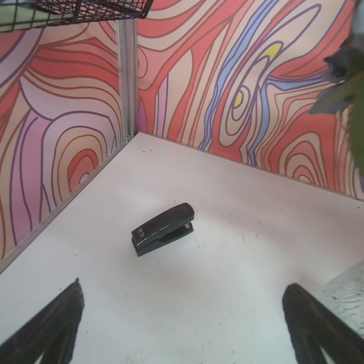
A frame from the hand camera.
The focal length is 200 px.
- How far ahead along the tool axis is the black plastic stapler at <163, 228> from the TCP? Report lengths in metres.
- 0.176 m
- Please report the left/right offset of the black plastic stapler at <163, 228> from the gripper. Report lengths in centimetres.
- Left 2.7 cm
